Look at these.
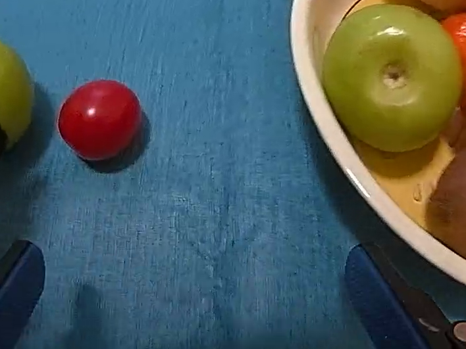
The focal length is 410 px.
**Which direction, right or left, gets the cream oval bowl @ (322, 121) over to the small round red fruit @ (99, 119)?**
left

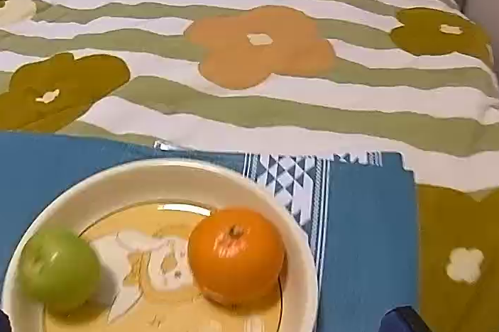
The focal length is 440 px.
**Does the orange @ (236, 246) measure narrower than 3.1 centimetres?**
No.

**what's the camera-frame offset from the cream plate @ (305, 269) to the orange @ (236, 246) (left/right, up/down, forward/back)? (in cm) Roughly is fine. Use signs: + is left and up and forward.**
(+4, +2, -1)

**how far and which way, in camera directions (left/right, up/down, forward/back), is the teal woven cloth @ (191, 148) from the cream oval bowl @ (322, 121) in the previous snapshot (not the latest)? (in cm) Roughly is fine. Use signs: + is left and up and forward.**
(+4, -1, +4)

